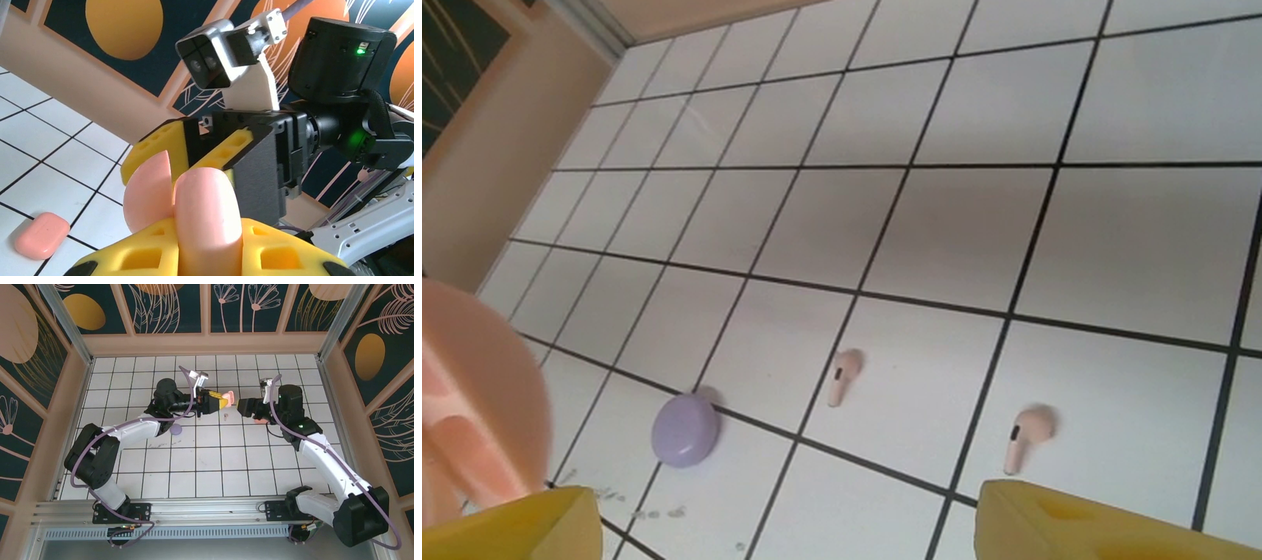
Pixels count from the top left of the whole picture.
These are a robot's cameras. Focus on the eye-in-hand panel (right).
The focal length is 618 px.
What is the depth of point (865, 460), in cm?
34.0
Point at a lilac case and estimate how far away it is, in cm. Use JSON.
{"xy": [684, 427], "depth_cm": 40.4}
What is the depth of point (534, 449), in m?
0.105
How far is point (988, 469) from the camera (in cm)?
30.0
